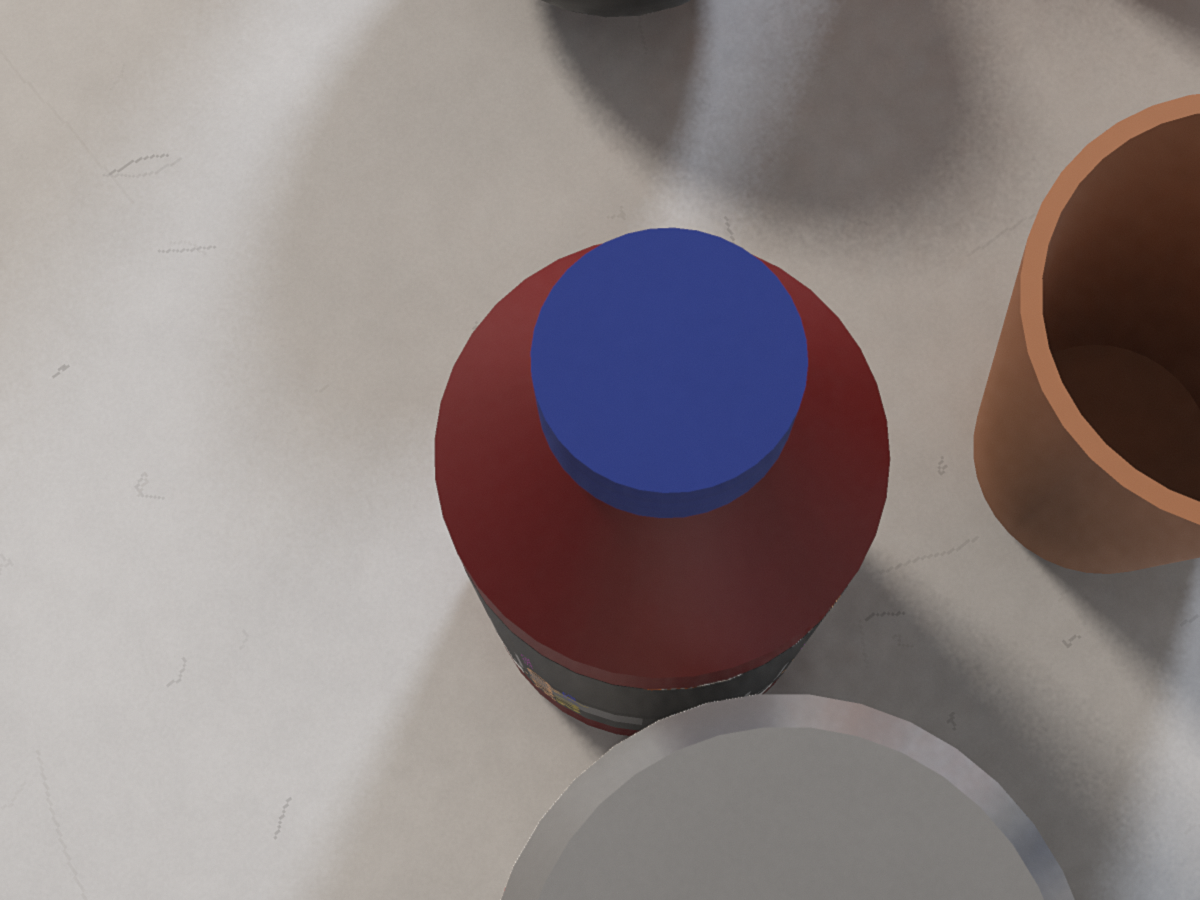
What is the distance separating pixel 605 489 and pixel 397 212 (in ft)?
0.52

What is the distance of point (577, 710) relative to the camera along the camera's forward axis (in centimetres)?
28.9

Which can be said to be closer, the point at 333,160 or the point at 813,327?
the point at 813,327

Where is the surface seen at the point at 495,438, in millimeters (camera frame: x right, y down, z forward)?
(-13, -1, 212)

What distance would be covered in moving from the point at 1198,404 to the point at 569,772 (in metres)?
0.13

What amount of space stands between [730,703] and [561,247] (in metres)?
0.16

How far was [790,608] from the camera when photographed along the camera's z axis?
0.22 metres

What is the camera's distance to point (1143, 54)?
33.9 centimetres

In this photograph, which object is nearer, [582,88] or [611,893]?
[611,893]

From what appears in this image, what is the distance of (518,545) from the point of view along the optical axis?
0.697 ft

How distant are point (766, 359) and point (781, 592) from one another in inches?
1.52

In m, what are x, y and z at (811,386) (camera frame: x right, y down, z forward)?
(0.026, -0.008, 0.208)

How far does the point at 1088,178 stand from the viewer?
0.25 metres

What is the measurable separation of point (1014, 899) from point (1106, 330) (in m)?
0.16

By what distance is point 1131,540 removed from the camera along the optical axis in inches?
10.32

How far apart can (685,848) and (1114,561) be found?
132 mm

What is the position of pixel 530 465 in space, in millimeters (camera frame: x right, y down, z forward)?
(-8, 2, 206)

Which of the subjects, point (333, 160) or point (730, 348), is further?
point (333, 160)

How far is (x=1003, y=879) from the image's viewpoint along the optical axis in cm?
18.3

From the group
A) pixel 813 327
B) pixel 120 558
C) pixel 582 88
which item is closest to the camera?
pixel 813 327

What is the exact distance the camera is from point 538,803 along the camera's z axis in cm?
30.6

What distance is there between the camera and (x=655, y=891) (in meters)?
0.18

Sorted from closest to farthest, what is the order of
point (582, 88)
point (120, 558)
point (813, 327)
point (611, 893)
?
point (611, 893) → point (813, 327) → point (120, 558) → point (582, 88)
